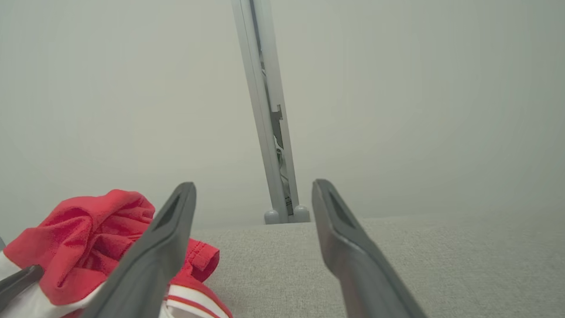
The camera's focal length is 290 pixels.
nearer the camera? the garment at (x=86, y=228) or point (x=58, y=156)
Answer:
The garment at (x=86, y=228)
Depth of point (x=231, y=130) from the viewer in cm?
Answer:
About 65.9 cm
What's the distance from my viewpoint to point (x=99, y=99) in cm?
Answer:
About 65.5 cm
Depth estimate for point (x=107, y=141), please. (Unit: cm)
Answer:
About 69.0 cm
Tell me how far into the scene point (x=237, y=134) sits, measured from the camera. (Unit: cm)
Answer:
About 66.1 cm
